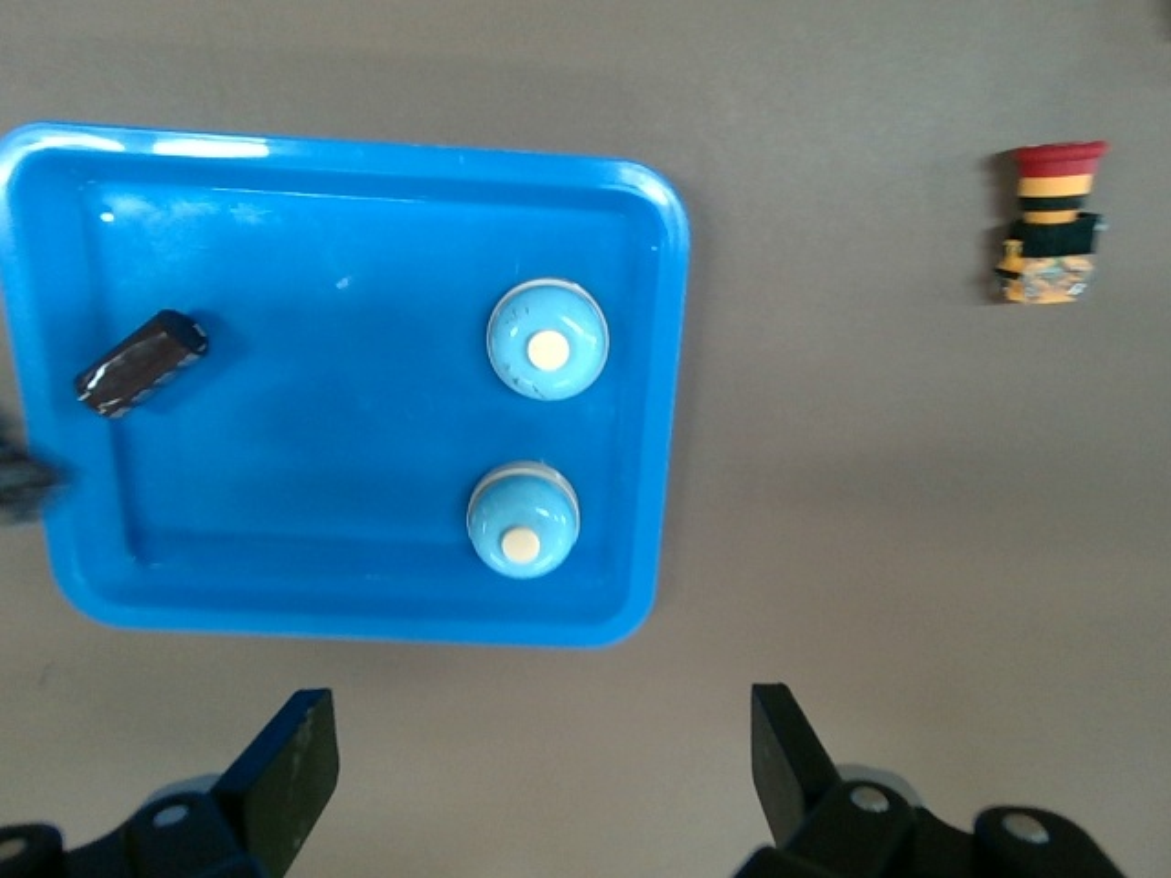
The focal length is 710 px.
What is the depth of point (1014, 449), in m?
0.41
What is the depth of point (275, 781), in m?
0.12
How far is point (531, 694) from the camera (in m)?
0.45
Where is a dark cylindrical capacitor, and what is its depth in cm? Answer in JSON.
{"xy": [169, 339], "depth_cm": 34.6}
